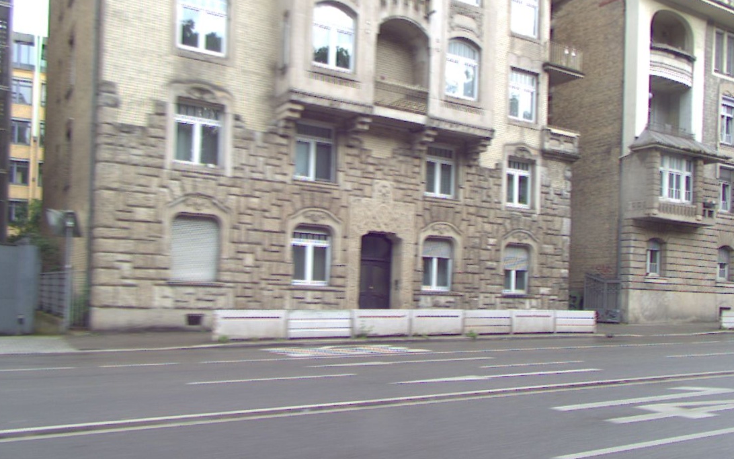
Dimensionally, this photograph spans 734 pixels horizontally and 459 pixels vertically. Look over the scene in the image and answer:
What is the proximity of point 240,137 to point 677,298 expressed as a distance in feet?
75.5

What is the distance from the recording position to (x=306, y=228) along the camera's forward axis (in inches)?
879

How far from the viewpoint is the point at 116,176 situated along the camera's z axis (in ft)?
60.4

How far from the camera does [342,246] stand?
22.5 m

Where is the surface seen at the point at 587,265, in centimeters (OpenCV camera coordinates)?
(1048, 169, 3229)

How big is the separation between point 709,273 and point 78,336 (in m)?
30.1

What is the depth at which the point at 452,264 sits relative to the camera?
2522 centimetres

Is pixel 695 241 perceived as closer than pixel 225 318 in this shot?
No

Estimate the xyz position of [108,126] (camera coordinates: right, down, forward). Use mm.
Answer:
(-7270, -2778, 18409)

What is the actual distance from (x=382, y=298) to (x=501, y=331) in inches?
173

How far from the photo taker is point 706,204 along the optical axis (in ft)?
107

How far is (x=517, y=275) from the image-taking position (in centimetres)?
2729

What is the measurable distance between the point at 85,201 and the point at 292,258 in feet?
22.2

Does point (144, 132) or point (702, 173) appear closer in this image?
point (144, 132)

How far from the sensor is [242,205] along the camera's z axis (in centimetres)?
2055

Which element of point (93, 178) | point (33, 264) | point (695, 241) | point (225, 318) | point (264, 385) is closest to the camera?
point (264, 385)

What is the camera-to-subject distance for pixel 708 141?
34.5m

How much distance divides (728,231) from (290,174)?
24.9 meters

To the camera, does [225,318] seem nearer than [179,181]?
Yes

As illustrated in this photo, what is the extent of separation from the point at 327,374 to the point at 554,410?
3.90m

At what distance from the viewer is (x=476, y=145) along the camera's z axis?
987 inches

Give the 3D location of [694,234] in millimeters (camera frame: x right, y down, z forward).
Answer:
(15917, 271, 33534)

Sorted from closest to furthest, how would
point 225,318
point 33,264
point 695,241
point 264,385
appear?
point 264,385
point 225,318
point 33,264
point 695,241
